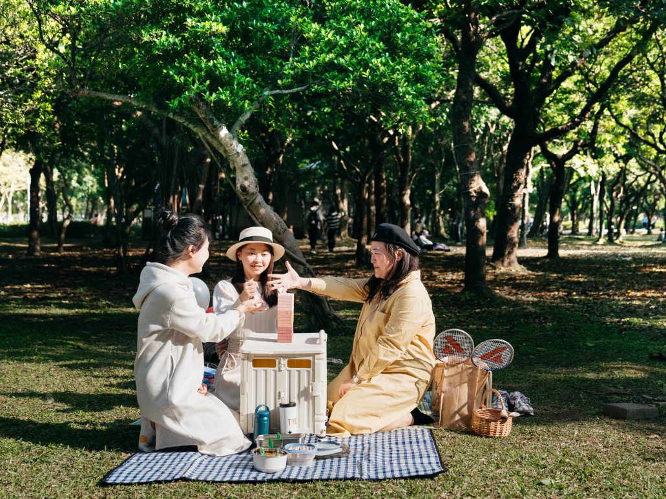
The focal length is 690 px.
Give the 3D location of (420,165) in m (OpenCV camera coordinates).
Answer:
(3.87, -3.70, 30.40)

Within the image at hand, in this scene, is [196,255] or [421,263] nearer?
[196,255]

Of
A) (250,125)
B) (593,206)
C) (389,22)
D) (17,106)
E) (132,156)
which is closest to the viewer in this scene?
(389,22)

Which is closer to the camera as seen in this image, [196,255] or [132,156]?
[196,255]

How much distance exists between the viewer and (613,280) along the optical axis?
16855mm

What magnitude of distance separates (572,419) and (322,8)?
255 inches

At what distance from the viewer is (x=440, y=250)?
26.9 meters

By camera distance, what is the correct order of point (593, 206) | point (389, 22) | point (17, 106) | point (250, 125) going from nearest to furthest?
point (389, 22) < point (17, 106) < point (250, 125) < point (593, 206)

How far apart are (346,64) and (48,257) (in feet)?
59.8

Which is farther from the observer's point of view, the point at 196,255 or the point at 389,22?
the point at 389,22

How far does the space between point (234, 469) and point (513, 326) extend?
7.68 m

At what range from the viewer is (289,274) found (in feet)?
18.7

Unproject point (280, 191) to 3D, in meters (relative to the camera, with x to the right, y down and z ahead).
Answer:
(-2.30, -2.52, 29.83)

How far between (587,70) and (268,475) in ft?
58.1

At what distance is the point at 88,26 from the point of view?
9339 mm

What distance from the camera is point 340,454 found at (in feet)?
16.0

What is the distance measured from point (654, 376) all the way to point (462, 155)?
264 inches

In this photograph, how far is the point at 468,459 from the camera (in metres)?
4.85

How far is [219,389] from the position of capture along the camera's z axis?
544 cm

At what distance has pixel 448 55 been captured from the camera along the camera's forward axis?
1697 centimetres

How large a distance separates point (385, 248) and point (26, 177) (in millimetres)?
52346

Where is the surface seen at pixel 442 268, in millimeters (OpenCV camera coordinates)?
(3144, 555, 19738)

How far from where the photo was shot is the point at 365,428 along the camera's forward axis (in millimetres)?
5353
